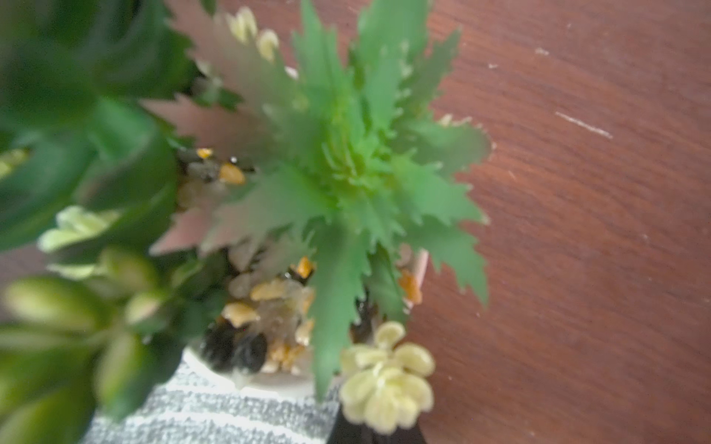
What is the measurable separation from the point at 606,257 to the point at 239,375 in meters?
0.137

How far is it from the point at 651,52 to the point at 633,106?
0.076 ft

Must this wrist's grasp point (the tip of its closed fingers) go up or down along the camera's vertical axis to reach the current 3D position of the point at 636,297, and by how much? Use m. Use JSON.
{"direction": "up", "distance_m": 0.023}

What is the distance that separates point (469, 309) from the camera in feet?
0.335

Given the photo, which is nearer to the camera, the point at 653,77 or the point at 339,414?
the point at 339,414

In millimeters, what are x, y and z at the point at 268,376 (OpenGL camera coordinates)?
(-26, -40, -69)

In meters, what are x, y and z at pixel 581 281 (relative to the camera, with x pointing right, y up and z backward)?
(0.088, -0.022, -0.100)

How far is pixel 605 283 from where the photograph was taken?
99 millimetres

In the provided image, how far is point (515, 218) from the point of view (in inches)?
4.05

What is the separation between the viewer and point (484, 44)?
0.109 metres

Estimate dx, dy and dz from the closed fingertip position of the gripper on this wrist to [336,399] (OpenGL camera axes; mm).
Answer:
(-11, -17, -8)

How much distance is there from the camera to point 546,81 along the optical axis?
0.346 ft

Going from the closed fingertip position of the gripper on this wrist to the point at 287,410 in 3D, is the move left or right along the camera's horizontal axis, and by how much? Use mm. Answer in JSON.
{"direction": "left", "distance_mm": 32}

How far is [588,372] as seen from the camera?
97 mm

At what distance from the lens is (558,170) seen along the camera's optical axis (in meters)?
0.103

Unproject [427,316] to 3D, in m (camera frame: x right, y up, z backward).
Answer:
(0.027, -0.036, -0.103)

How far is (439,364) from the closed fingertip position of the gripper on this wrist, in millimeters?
32

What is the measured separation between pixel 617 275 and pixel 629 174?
0.039 m

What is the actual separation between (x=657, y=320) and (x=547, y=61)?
106 millimetres

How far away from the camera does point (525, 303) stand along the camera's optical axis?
0.331ft

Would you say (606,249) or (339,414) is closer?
(339,414)

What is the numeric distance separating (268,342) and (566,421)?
0.117 m

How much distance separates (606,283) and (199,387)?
0.173 meters

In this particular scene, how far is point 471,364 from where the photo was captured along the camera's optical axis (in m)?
0.101
